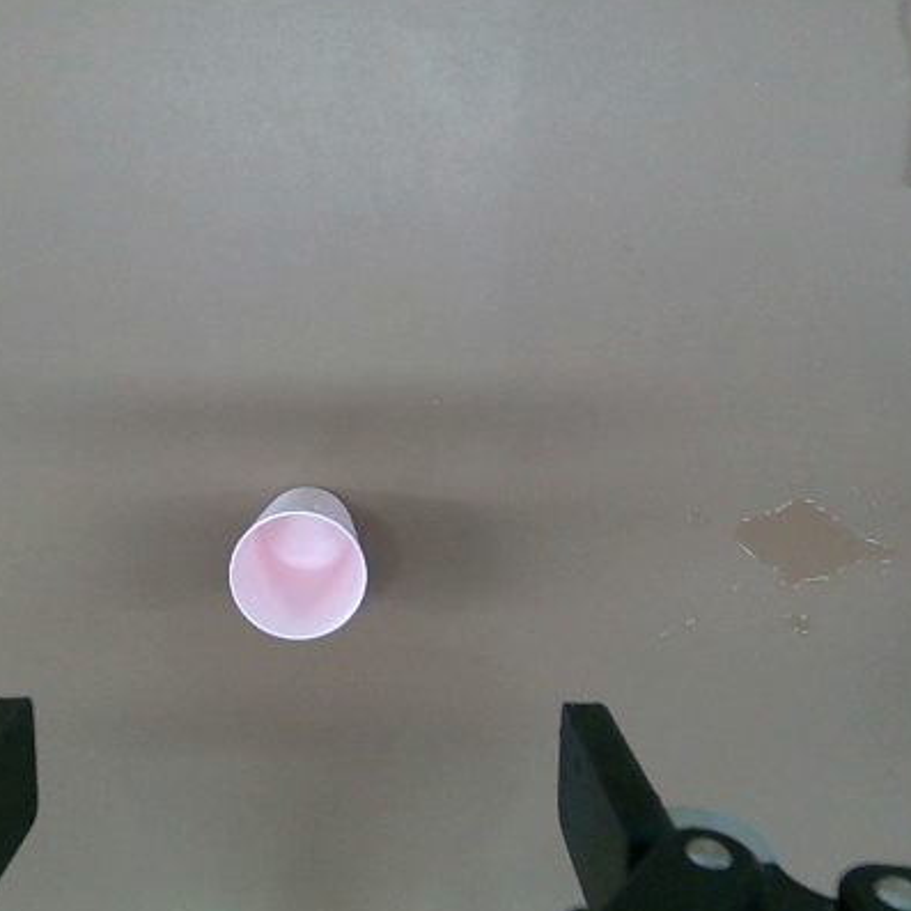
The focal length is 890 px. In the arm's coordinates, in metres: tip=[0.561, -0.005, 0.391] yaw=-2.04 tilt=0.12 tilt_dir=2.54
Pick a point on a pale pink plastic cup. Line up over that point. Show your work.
Pale pink plastic cup: pixel (297, 570)
Spot straight below the gripper: (351, 353)
Error right in the image ≈ -0.038 m
Error up in the image ≈ -0.137 m
Image right, in the arm's axes = (cos(yaw), sin(yaw)) = (cos(-2.04), sin(-2.04)) = (-0.452, -0.892)
Image up, in the arm's axes = (-sin(yaw), cos(yaw)) = (0.892, -0.452)
Move = error right · image right + error up · image up = -0.038 · (-0.452, -0.892) + (-0.137) · (0.892, -0.452) = (-0.105, 0.096) m
New position = tip + move = (0.561, -0.005) + (-0.105, 0.096) = (0.456, 0.091) m
Distance to move = √((-0.105)² + 0.096²) = 0.142 m
Lined up before the move (within 0.02 m)? 0.142 ≥ 0.02, so no
